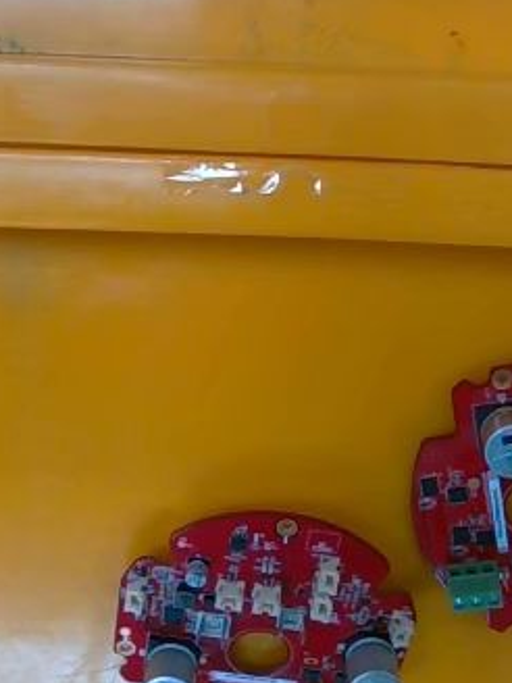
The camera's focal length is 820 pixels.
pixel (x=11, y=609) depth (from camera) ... 10.2 in.
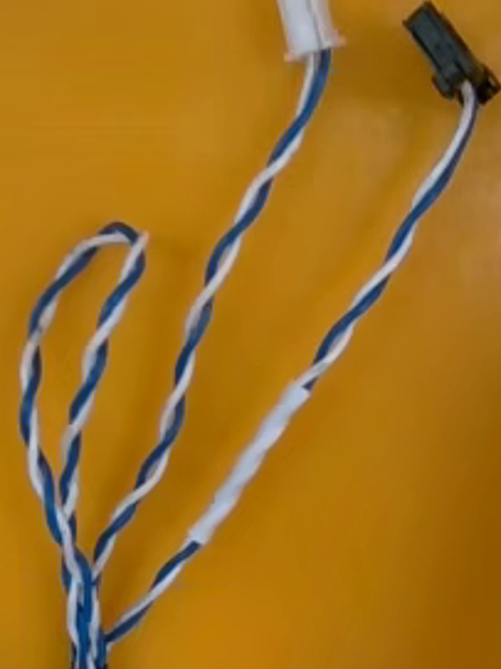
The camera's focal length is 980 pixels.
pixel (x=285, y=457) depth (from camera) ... 4.9 in.
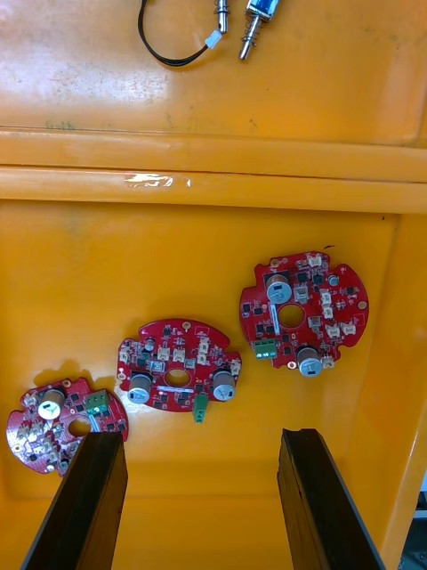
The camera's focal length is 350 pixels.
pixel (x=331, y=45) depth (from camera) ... 8.1 in.
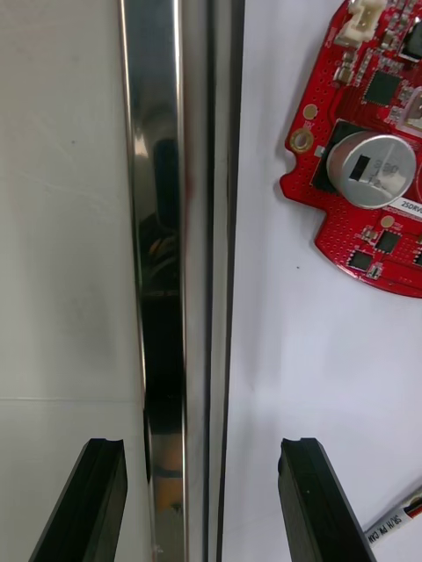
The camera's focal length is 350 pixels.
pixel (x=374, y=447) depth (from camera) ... 5.0 in.
